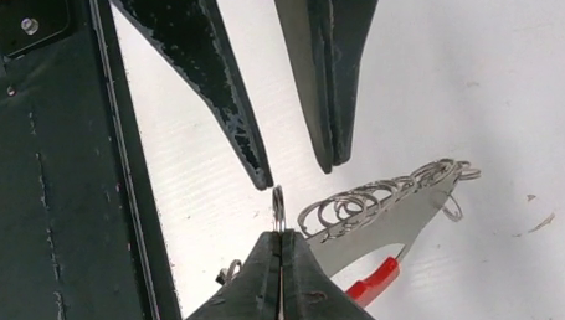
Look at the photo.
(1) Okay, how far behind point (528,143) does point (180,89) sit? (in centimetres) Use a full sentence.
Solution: The depth offset of point (180,89) relative to point (528,143) is 7.9 centimetres.
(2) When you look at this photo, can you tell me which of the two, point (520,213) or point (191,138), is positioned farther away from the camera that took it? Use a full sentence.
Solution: From the camera's viewpoint, the farther of point (520,213) and point (191,138) is point (191,138).
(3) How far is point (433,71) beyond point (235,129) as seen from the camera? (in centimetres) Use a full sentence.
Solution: The extra depth of point (433,71) over point (235,129) is 22.2 centimetres.
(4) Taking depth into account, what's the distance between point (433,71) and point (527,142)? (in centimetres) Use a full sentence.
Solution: The straight-line distance between point (433,71) and point (527,142) is 7.3 centimetres.
